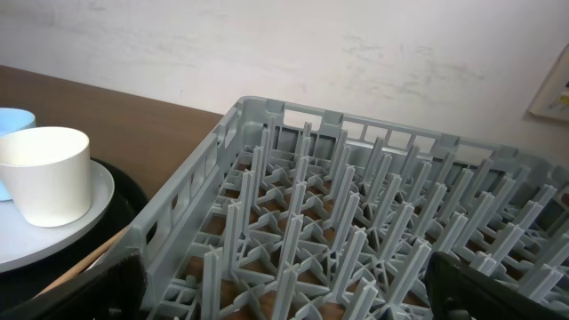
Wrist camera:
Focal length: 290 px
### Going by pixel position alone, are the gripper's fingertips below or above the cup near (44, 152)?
below

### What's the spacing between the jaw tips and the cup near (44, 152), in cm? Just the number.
32.8

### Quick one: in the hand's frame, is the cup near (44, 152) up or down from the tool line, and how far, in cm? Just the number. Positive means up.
-4.7

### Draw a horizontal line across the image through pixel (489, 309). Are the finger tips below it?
no

